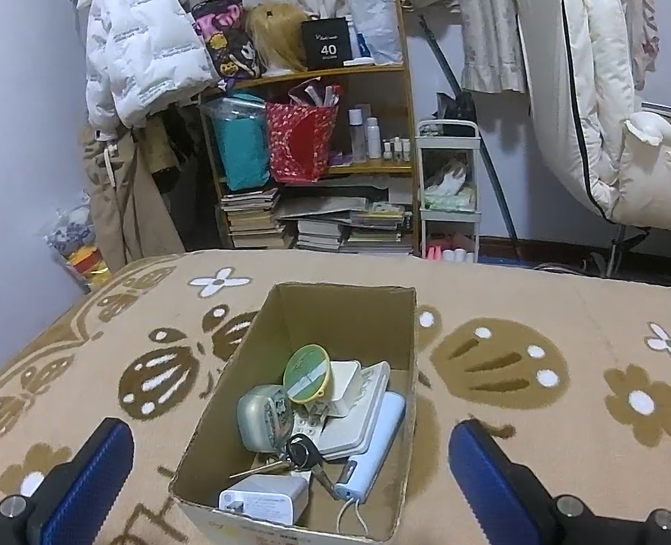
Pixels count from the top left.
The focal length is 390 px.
What's the as-the-crow-flies distance from the coat seen at (133, 35) to the patterned blanket seen at (579, 334)?
47.6 inches
Of the patterned blanket seen at (579, 334) and the coat seen at (133, 35), which lies nearer to the camera?
The patterned blanket
How far away from the viewer does point (193, 205) sit?
59.2 inches
At what distance from the camera does the cluttered bookshelf seen at (318, 156) appear?
46.7 inches
What distance separates point (363, 386) from the cluttered bookshelf seen at (318, 156)?
37.1 inches
